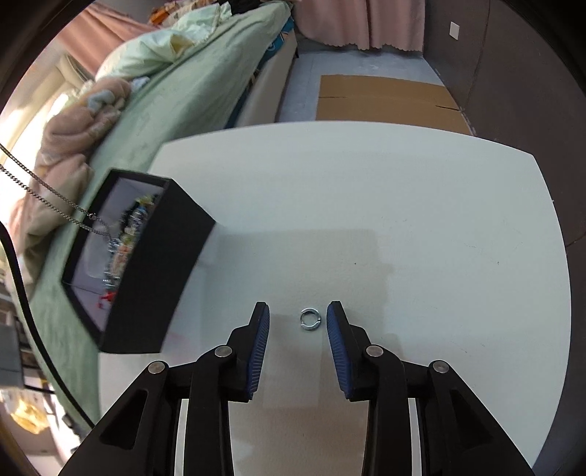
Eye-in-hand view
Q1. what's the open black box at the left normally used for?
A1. Holding small items

Q2. From the viewpoint of this shot, is the spot at pixel x=461, y=369 under 2 inches away?
A2. no

Q3. Are the camera and the white table at x=402, y=219 less than 2.7 inches apart?
A3. no

Q4. What's the range from the camera to the spot at pixel x=364, y=340? Answer in inches.
A4. around 3.4 inches

Q5. The spot at pixel x=270, y=303 from the white table at x=402, y=219, distance? Answer in inches.
A5. around 4.0 inches

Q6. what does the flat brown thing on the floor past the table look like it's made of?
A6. It looks like it's made of cardboard.

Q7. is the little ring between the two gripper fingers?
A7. Yes, it's between them.

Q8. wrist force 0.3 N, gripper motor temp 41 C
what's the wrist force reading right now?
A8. The wrist force is 0.3 N.

